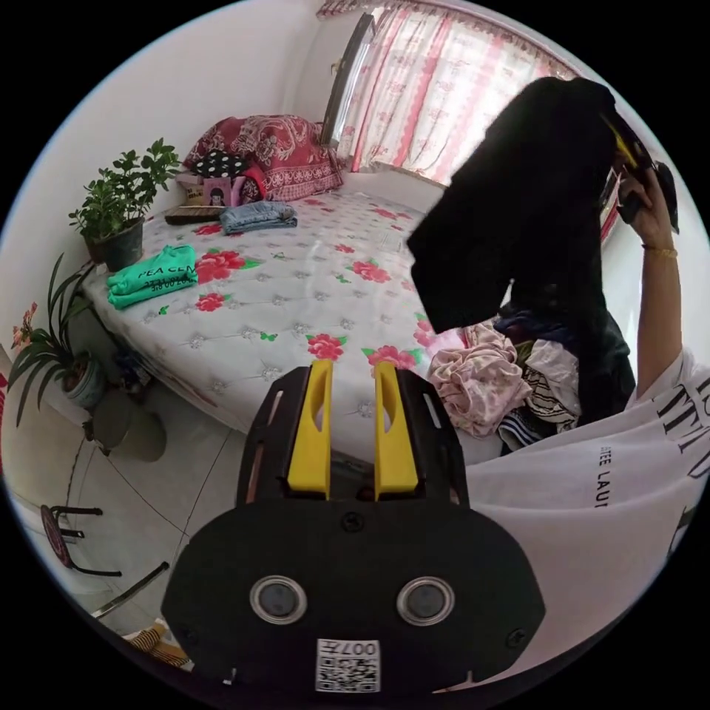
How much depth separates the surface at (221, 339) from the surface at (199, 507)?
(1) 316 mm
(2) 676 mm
(1)
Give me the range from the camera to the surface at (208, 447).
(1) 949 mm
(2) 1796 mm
(1)
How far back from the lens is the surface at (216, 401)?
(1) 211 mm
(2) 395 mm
(2)
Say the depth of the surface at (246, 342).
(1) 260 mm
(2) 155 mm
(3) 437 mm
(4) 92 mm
(3)
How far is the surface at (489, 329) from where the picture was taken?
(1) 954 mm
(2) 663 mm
(2)
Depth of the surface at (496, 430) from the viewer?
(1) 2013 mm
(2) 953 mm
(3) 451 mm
(3)
